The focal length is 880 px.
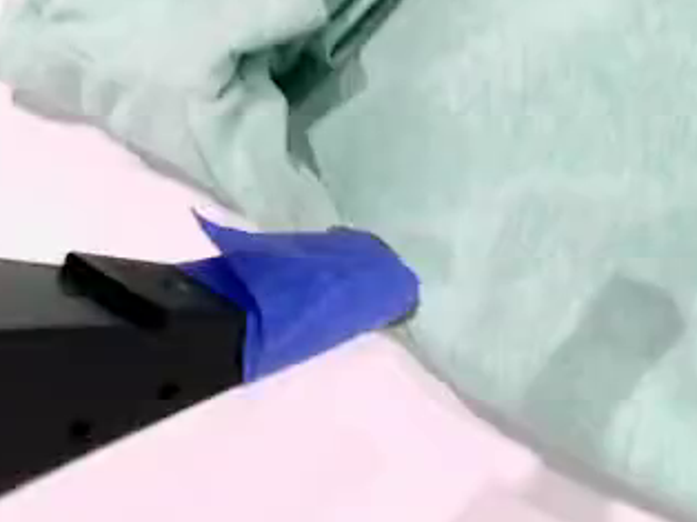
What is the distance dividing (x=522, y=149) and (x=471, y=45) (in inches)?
0.85

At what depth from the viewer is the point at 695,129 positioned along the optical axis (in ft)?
0.40

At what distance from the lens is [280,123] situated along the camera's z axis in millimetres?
160

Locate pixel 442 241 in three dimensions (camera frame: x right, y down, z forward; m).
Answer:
(0.015, -0.003, 0.141)

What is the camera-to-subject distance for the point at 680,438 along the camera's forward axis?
0.11m

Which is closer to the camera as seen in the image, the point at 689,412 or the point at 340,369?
the point at 689,412

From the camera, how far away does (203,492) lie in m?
0.17

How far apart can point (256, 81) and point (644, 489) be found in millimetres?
98

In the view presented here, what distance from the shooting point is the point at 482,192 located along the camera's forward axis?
138 millimetres

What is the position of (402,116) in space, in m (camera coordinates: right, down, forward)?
(0.009, -0.024, 0.151)

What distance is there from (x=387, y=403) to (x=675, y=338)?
0.169 feet

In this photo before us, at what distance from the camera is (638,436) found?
0.376 feet

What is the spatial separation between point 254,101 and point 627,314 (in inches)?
3.06

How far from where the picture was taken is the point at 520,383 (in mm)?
127

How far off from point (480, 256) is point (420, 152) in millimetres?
22

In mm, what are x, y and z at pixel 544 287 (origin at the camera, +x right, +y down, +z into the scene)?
(29, 4, 129)

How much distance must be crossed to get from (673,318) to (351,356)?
5.9 centimetres

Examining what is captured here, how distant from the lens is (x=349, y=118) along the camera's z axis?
15.8cm

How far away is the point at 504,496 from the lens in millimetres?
129
